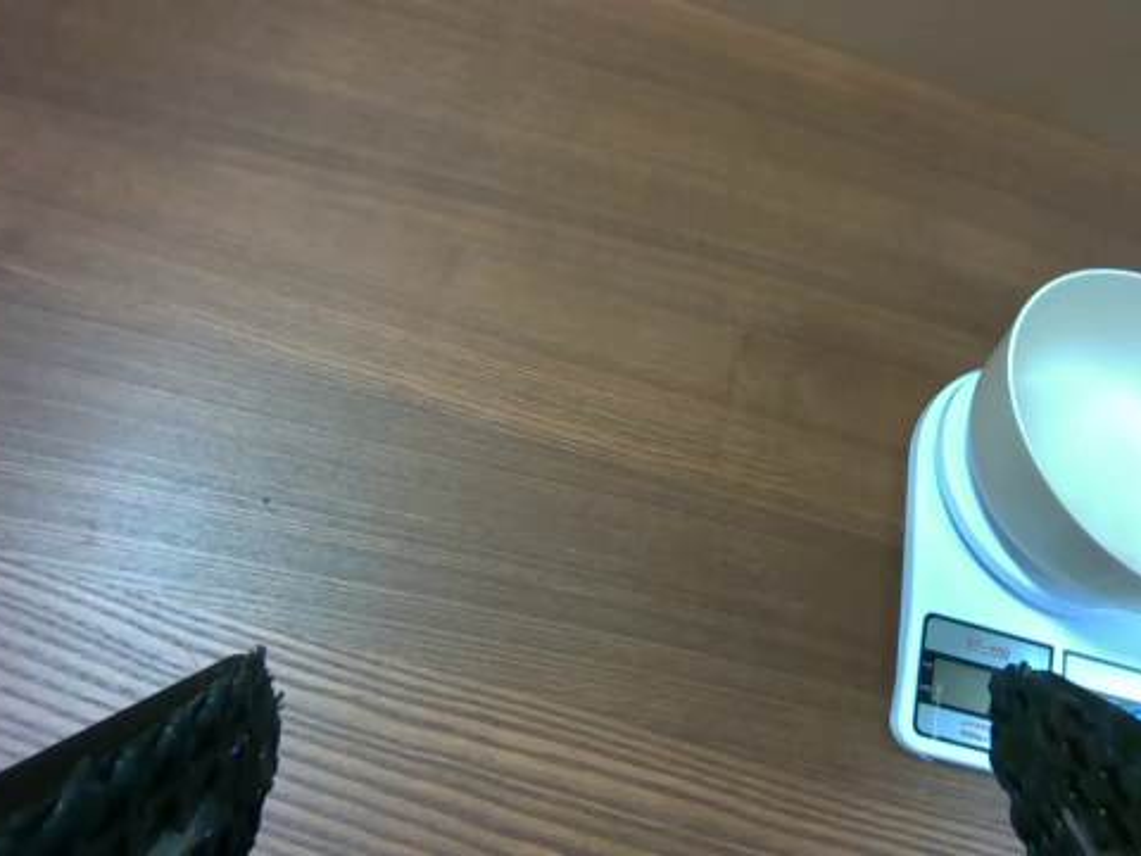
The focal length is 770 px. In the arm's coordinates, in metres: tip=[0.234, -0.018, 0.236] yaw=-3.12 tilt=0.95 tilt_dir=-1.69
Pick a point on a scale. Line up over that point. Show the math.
Scale: pixel (980, 621)
Where the gripper would land: (532, 792)
Offset right in the image ≈ 0.204 m
Offset up in the image ≈ 0.076 m
Image right, in the arm's axes = (cos(yaw), sin(yaw)) = (cos(-3.12), sin(-3.12)) = (-1.000, -0.022)
Image up, in the arm's axes = (-sin(yaw), cos(yaw)) = (0.022, -1.000)
Move = offset right * image right + offset up * image up = 0.204 * (-1.000, -0.022) + 0.076 * (0.022, -1.000) = (-0.202, -0.080) m
Target = tip + move = (0.234, -0.018) + (-0.202, -0.080) = (0.032, -0.098) m
Length of the move = sqrt((-0.202)^2 + (-0.080)^2) = 0.217 m
Lined up before moving (within 0.02 m)? 0.217 >= 0.02, so no
